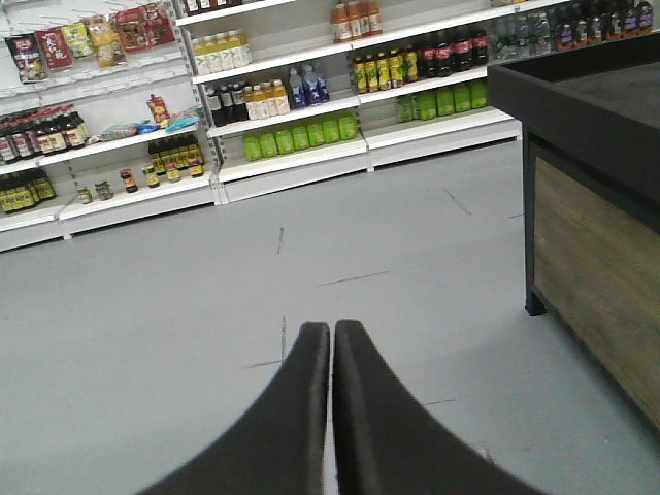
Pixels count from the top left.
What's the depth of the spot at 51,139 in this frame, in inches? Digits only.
113.8
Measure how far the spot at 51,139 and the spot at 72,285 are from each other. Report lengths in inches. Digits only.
38.0
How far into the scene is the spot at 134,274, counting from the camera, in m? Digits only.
2.396
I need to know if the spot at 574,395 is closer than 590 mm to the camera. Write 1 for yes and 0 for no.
0
